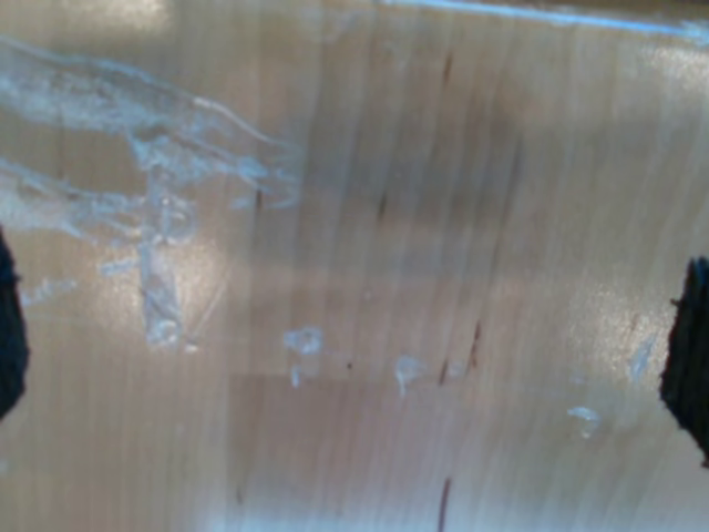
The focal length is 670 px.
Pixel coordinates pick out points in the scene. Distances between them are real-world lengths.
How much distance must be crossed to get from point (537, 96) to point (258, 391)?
0.236ft

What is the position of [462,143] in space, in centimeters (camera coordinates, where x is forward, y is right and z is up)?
(10.8, 1.6, 1.9)

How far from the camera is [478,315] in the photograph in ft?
0.40

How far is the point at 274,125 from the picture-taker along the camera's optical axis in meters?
0.11

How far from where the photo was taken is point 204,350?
12.3cm

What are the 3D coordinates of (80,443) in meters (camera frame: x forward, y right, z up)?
(0.131, -0.055, -0.035)

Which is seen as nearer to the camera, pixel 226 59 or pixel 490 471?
pixel 226 59

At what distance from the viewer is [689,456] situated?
5.37 inches

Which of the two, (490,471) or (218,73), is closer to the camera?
(218,73)

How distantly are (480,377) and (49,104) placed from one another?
87mm

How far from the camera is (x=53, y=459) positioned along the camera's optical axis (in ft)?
0.44

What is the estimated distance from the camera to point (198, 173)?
0.359 feet

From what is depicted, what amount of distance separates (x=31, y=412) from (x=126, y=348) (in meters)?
0.02

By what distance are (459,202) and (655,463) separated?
2.78 inches

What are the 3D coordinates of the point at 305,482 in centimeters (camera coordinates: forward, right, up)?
(13.7, -1.2, -4.4)

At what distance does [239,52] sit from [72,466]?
8.7cm

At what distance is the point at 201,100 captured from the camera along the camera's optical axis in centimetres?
10.4

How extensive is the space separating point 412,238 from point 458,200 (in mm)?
10

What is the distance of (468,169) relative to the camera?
110 mm

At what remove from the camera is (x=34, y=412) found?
0.420 ft
